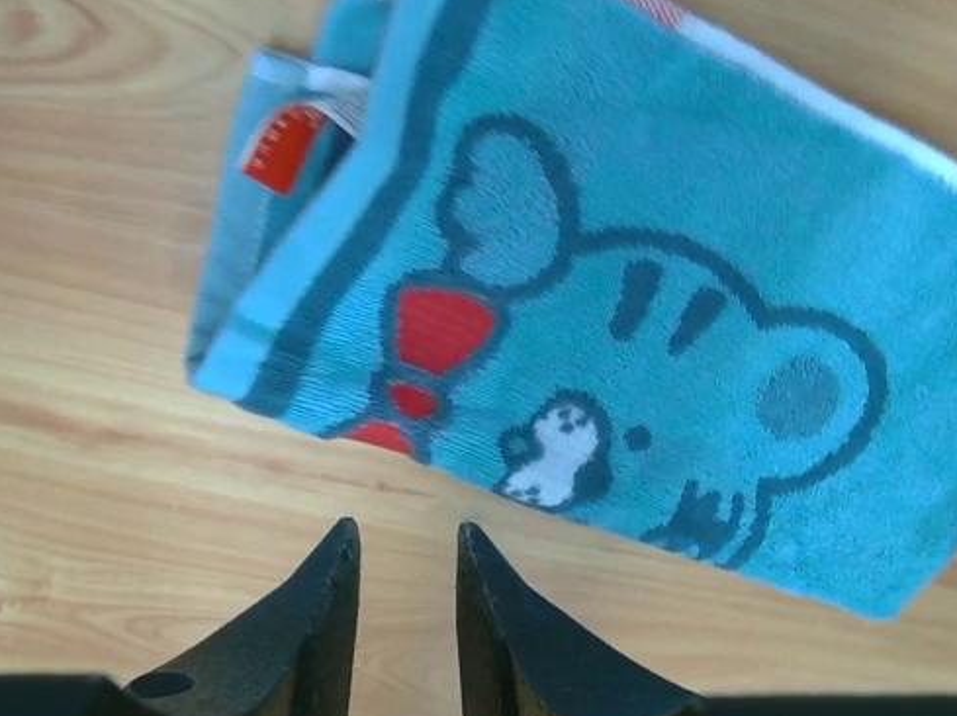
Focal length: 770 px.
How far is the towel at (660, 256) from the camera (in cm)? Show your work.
Real size: about 13.9 cm
Edges: (573, 519), (734, 38)
Size in pixels = sqrt((734 - 573)^2 + (519 - 38)^2) = 507 px
Depth = focal length * real size / size in pixels = 770 * 13.9 / 507 = 21.1 cm
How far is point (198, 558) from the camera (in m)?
0.283
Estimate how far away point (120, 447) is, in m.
0.260
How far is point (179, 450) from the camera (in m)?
0.261
